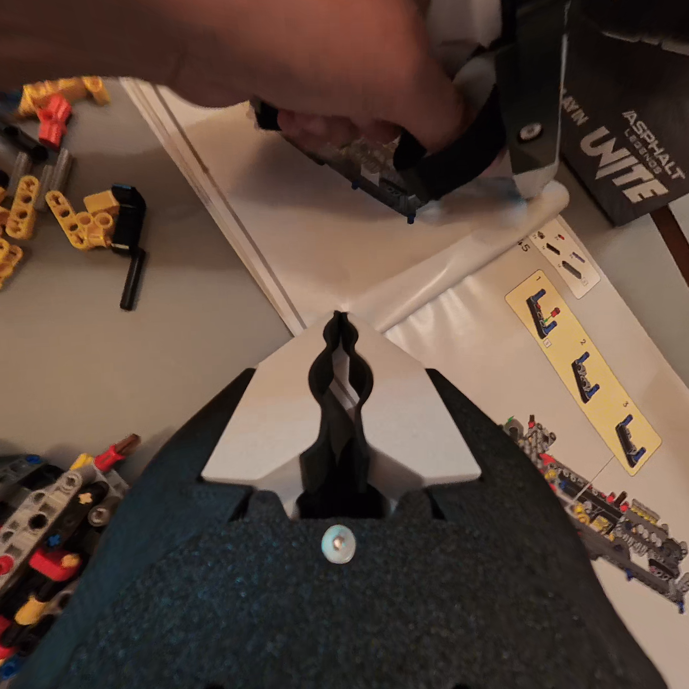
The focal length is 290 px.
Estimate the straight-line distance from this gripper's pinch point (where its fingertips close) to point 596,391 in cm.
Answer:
16.5

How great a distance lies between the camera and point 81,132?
5.89 inches

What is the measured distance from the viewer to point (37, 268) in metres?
0.138

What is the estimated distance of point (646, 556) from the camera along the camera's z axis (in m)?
0.169

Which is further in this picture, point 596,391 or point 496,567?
point 596,391

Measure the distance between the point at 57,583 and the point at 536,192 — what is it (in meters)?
0.274

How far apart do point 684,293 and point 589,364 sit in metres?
0.106

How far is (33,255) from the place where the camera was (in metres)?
0.138

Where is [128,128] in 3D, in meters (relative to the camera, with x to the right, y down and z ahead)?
(-0.115, -0.115, 0.154)

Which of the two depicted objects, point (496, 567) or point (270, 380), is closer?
point (496, 567)

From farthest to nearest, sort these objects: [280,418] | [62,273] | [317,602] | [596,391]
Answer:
[596,391]
[62,273]
[280,418]
[317,602]

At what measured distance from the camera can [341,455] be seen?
149mm

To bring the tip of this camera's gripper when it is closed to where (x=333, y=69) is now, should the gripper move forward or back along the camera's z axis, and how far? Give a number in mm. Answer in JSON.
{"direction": "back", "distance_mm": 65}

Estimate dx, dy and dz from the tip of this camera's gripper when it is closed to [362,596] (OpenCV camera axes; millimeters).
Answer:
(4, 53, -109)

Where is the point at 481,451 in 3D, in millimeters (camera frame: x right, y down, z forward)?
(33, 26, 69)

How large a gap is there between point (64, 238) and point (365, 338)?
0.515 ft

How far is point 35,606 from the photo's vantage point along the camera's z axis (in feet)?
0.326

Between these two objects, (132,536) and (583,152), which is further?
(583,152)

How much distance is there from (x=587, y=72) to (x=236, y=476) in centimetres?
27.1

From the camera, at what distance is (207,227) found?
0.507 feet

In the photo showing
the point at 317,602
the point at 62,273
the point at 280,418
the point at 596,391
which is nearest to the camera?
the point at 317,602

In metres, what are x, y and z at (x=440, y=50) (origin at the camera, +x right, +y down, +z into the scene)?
(0.034, -0.103, 0.101)

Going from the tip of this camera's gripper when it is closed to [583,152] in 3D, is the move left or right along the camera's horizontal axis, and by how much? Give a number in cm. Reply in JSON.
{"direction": "right", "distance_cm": 15.9}

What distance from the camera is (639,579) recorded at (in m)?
0.166

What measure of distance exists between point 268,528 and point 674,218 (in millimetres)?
332

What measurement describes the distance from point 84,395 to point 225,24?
0.151 metres

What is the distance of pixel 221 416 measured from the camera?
3.10 inches
